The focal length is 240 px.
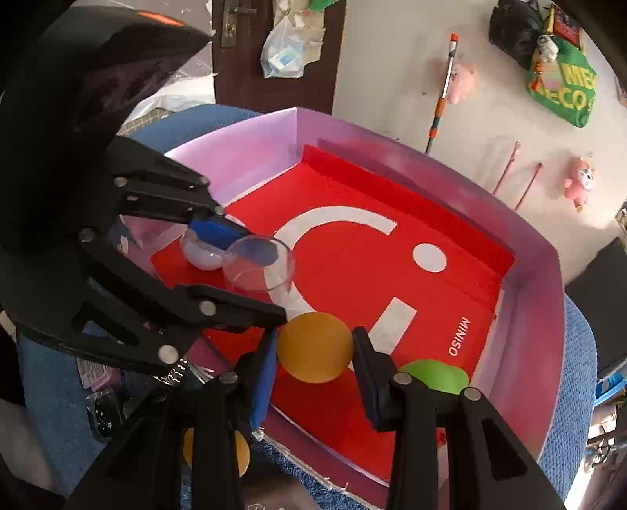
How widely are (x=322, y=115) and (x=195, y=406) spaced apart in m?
0.266

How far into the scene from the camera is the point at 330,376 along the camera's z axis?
103 mm

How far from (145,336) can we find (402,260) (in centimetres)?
18.4

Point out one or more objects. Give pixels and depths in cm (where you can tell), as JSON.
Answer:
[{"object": "orange ball", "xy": [314, 346], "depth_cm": 10.9}, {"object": "clear cup", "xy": [260, 268]}, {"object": "white round case", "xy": [202, 255], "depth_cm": 15.4}, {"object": "pinkish bottle", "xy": [92, 372]}, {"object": "blue cloth", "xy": [576, 424]}, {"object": "small dark case", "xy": [103, 411]}]

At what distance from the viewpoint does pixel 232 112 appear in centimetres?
40.0

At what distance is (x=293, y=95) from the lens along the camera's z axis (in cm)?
95.4

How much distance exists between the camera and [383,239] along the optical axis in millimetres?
203

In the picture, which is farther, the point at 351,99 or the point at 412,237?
the point at 351,99

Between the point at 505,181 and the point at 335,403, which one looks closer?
the point at 335,403

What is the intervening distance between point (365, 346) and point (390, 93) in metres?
1.351

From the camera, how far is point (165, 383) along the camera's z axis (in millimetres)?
111

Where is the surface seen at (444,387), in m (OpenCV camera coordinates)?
(0.060, 0.053, 0.090)

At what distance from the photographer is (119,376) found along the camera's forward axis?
0.112m

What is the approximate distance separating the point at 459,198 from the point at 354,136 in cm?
11.8

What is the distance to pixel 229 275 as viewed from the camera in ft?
0.389

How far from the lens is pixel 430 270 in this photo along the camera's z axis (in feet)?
0.604

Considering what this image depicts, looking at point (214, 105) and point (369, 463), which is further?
point (214, 105)

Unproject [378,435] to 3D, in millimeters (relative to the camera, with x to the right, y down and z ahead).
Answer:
(37, 95, 113)
